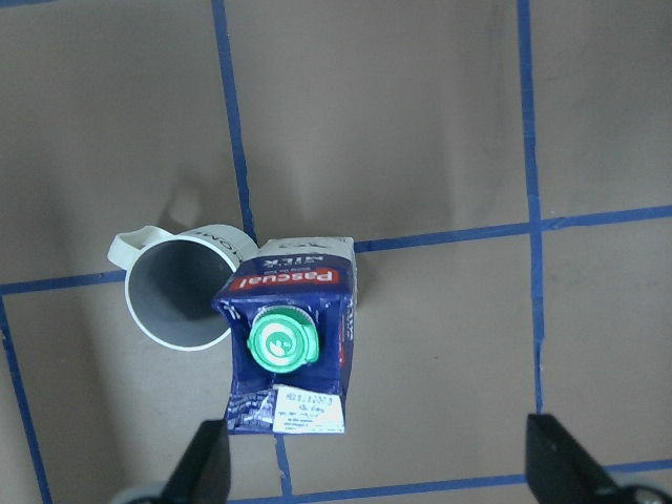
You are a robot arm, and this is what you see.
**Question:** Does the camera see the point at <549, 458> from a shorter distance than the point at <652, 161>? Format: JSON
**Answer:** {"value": true}

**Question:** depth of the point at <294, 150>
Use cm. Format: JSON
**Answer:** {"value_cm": 41.3}

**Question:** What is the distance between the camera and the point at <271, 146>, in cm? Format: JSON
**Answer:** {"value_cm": 41.3}

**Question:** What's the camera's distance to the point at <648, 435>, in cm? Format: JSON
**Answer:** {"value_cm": 44.9}

